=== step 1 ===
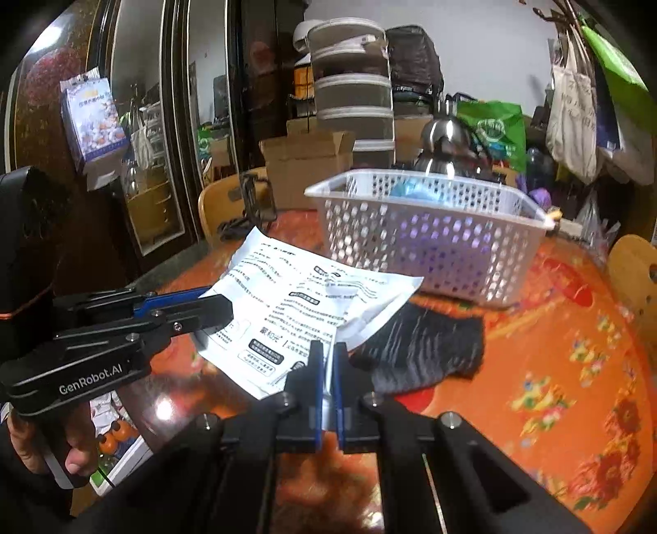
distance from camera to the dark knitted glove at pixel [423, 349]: 21 cm
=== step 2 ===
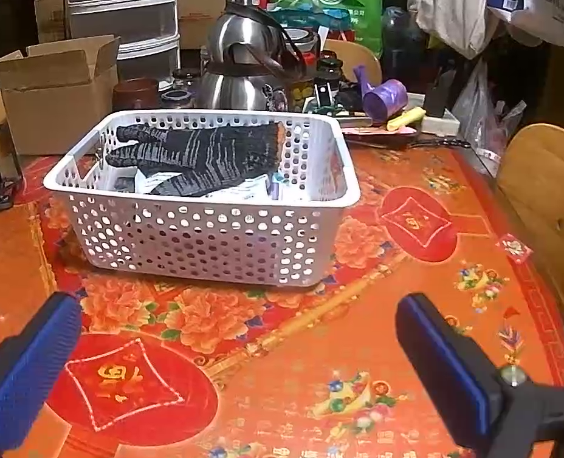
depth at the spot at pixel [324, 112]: 69 cm
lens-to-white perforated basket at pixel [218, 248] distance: 34 cm
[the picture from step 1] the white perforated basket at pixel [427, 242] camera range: 25 cm
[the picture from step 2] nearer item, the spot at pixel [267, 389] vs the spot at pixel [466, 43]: the spot at pixel [267, 389]
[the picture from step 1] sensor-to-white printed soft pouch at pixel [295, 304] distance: 15 cm
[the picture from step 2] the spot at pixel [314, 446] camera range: 26 cm
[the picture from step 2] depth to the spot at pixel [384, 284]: 41 cm
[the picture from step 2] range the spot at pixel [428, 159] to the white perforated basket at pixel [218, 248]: 48 cm
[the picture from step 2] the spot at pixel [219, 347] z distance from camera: 33 cm
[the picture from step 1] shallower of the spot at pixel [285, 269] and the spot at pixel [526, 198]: the spot at pixel [285, 269]
